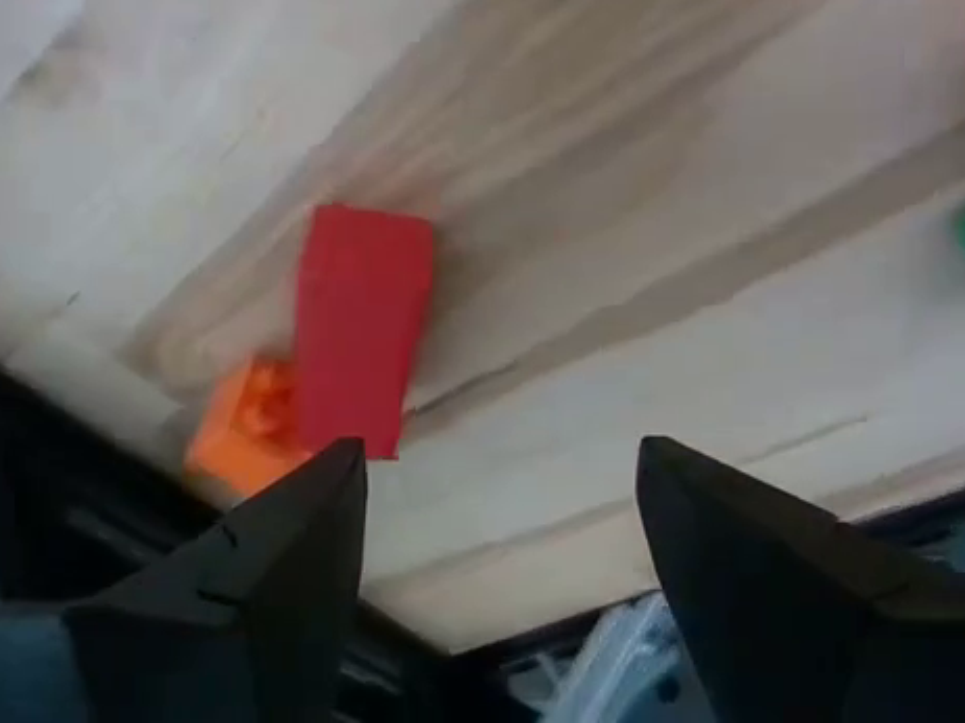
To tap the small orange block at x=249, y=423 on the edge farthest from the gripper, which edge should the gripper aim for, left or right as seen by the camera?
left
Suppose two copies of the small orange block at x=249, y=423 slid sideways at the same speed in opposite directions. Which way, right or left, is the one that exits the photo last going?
right
